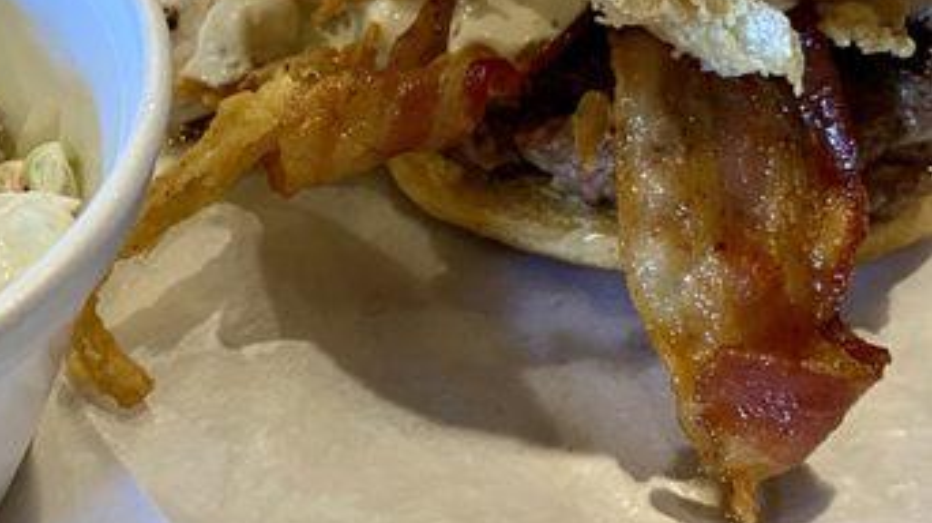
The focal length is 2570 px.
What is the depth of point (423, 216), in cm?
45.9
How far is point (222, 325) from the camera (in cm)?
43.4
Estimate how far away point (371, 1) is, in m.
0.455
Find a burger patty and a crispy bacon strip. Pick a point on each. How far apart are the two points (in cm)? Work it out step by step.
Burger patty: at (595, 172), depth ≈ 43.6 cm
Crispy bacon strip: at (745, 254), depth ≈ 41.4 cm
Difference in the image plane ≈ 2.4 cm
Depth difference = 43.6 - 41.4 = 2.2 cm
Distance = √(difference in the image plane² + depth difference²) = √(2.4² + 2.2²) = 3.3 cm
